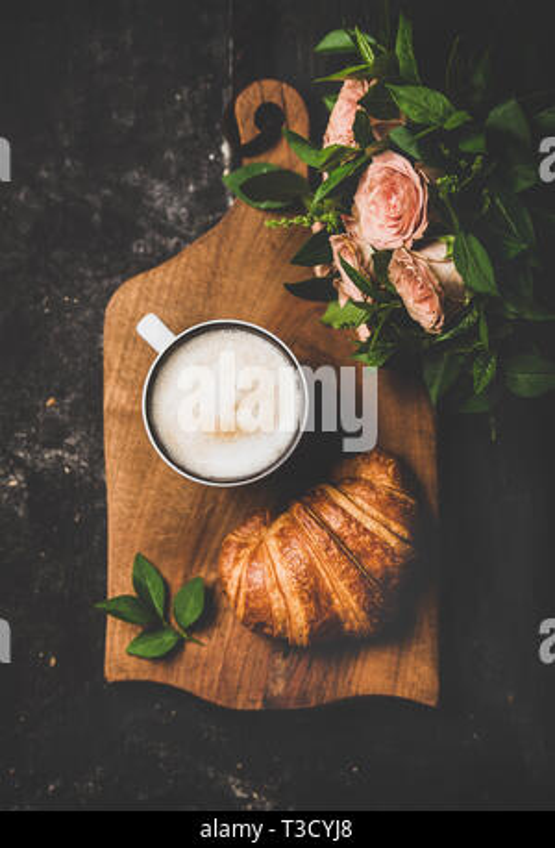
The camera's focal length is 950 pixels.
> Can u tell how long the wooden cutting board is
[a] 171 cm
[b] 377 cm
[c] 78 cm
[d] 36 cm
d
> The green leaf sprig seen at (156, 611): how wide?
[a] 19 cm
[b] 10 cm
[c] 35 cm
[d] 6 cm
d
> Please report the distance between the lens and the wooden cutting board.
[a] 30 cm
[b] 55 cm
b
